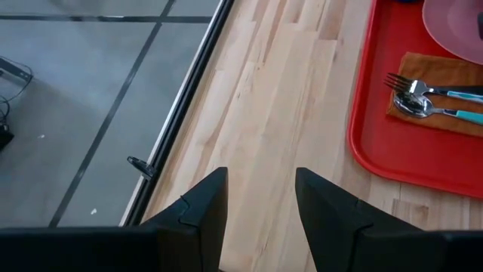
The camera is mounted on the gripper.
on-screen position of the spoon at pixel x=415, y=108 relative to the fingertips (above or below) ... above
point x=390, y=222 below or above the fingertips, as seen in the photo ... below
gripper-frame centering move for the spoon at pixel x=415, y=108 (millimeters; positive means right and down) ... (+259, +30)
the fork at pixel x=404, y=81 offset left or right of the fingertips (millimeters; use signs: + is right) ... +255
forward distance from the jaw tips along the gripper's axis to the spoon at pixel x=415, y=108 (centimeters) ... 27.7
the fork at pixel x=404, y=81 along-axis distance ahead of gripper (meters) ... 0.310
